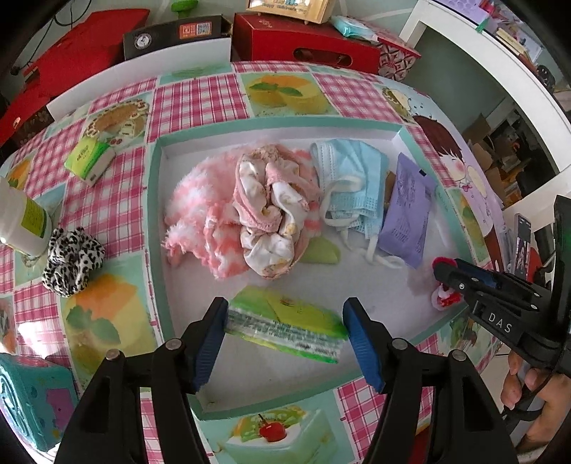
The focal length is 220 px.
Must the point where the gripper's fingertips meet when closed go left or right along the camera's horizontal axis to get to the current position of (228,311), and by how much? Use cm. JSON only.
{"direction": "left", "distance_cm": 2.6}

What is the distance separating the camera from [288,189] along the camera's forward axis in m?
0.12

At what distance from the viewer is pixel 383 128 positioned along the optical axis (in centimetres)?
22.5

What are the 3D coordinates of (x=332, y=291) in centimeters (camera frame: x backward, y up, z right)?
(-16.7, -3.6, 3.8)

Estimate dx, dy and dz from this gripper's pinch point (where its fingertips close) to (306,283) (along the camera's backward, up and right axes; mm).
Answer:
(-36, 6, 17)

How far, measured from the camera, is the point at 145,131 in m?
0.19

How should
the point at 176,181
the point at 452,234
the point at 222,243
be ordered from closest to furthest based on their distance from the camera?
the point at 222,243
the point at 176,181
the point at 452,234

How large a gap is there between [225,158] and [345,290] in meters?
0.14

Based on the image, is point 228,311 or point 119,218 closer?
point 228,311

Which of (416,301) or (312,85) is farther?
(312,85)

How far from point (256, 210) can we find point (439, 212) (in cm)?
21.6

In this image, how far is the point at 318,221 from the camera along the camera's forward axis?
6.33 inches

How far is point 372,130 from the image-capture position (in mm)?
225

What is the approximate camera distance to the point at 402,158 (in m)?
0.18

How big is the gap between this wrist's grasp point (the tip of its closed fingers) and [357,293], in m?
0.07

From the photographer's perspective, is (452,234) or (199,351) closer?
(199,351)

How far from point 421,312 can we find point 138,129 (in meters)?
0.37

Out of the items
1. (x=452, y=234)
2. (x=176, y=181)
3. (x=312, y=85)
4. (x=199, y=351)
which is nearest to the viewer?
(x=199, y=351)

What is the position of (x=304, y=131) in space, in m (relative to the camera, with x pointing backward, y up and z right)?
(-0.207, 0.119, 0.021)

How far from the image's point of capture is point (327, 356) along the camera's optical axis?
0.314 feet

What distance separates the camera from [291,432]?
0.418 ft

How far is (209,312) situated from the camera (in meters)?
0.10

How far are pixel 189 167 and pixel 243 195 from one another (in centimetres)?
10.0

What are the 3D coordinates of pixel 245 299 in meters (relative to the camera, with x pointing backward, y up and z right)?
(-0.105, -0.027, -0.019)

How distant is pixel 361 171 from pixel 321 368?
0.16 m

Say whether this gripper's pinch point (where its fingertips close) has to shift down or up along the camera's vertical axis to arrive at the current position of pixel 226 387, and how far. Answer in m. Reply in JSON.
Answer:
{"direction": "down", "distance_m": 0.068}

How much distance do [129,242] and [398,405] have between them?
204 mm
